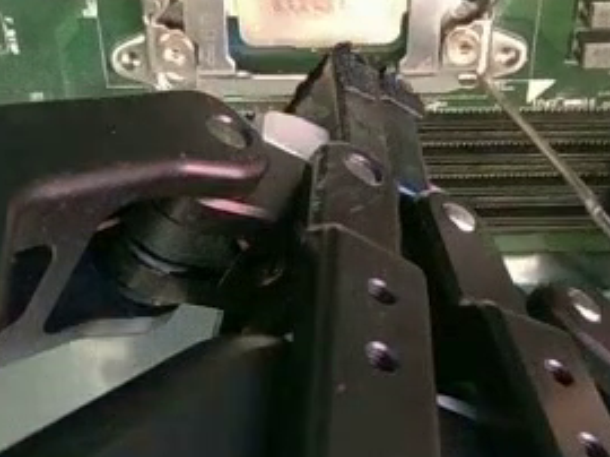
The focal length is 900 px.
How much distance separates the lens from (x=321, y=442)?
70 millimetres

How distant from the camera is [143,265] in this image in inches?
4.21

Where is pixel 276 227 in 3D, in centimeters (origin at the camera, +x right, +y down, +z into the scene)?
(-0.4, 0.0, 11.2)

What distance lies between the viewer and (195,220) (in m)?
0.107

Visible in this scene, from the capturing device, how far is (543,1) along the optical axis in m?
0.212

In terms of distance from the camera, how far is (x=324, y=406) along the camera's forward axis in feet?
0.242

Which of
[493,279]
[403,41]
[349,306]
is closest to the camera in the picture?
[349,306]

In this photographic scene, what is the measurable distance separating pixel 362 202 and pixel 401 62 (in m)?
0.108

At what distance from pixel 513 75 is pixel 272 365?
0.158 meters

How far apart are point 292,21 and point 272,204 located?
10.4 cm

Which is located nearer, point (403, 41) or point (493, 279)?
point (493, 279)

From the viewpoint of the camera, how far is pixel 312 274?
0.093 metres

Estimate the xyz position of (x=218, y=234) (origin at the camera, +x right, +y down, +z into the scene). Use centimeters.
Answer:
(-1.1, 0.1, 11.0)

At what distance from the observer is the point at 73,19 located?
21.5 centimetres

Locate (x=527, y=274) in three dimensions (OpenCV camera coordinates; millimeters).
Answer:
(63, 13, 257)

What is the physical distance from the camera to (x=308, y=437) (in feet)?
0.232

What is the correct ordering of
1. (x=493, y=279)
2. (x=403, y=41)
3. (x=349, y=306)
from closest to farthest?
1. (x=349, y=306)
2. (x=493, y=279)
3. (x=403, y=41)

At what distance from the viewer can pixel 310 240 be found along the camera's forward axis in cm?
10.0

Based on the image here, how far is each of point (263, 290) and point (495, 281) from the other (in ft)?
0.098

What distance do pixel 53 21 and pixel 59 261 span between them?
0.136 meters

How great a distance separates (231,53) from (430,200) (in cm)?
10.2

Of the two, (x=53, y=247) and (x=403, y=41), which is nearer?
(x=53, y=247)
